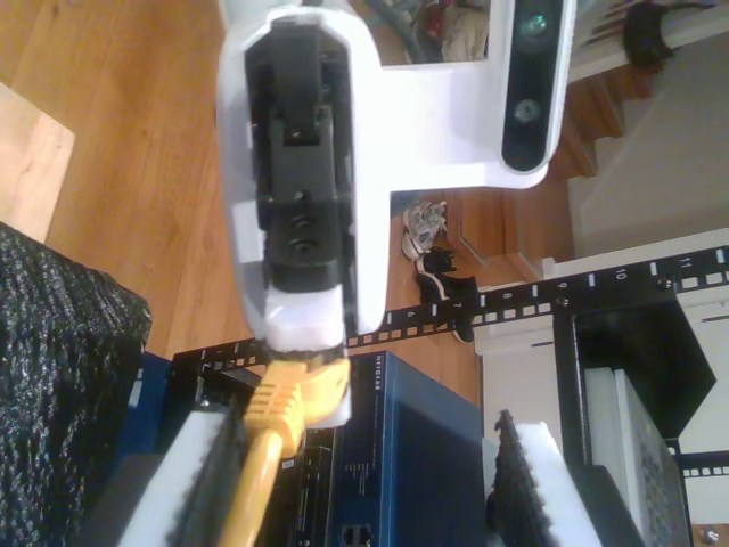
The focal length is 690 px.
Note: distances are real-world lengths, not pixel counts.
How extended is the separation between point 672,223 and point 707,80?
3.978 ft

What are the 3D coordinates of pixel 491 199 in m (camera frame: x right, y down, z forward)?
(0.824, -0.493, 4.827)

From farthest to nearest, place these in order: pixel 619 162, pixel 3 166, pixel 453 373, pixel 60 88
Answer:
pixel 619 162
pixel 453 373
pixel 60 88
pixel 3 166

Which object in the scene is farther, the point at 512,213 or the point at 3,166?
the point at 512,213

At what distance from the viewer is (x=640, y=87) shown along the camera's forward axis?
17.137ft

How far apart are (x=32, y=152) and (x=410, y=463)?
49.5 cm

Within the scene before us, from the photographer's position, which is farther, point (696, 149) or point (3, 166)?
point (696, 149)

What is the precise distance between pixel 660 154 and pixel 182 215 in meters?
3.88

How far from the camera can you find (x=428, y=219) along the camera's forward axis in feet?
14.56

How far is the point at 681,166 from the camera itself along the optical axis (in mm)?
4822

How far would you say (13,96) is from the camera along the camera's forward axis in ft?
2.33

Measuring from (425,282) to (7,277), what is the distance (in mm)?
3984

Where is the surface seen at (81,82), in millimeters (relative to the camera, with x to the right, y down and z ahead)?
(-815, -527, 1956)

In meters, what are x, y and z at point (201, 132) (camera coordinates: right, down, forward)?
(-0.592, -0.476, 2.398)

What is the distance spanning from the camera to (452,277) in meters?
4.72

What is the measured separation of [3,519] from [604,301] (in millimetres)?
482

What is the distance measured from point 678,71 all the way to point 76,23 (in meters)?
4.64

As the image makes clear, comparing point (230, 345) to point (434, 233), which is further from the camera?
point (434, 233)

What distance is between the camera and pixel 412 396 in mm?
640

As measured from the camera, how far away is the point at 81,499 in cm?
58.3

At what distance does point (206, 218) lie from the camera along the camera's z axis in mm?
2344

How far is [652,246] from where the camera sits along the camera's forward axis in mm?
4669

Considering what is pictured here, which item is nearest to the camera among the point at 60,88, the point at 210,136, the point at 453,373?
the point at 60,88
